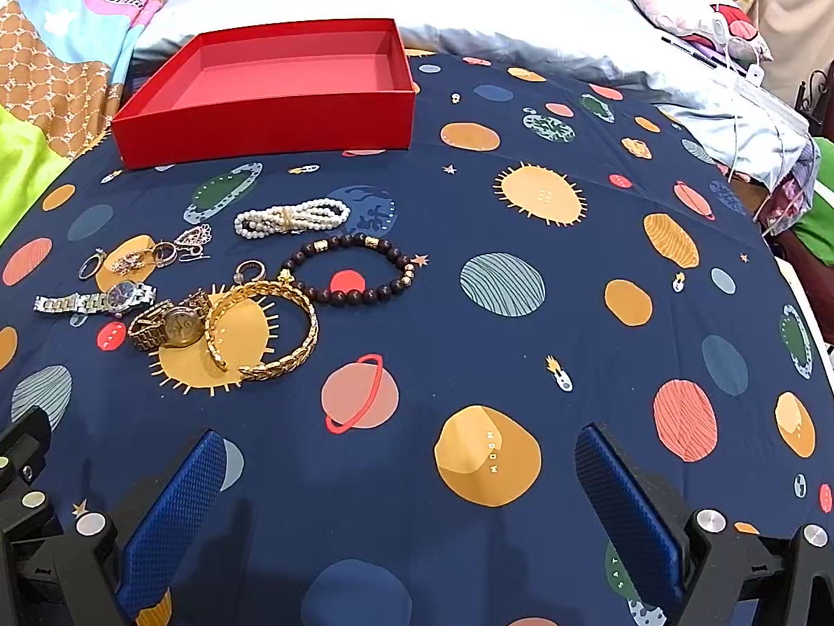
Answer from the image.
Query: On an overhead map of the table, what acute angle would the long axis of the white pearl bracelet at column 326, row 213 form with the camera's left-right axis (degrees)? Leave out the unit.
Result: 14
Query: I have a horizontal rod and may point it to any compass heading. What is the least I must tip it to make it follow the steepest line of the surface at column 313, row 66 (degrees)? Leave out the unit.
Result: 3
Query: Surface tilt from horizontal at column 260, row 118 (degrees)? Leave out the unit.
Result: 89
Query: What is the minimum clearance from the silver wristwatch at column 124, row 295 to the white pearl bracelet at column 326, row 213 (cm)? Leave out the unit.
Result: 6.0
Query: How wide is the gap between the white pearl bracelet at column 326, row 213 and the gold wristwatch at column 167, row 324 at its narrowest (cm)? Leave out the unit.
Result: 4.8
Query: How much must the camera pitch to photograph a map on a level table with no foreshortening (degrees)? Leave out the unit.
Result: 37
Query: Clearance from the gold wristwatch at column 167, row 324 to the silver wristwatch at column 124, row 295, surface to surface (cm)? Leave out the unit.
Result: 1.4
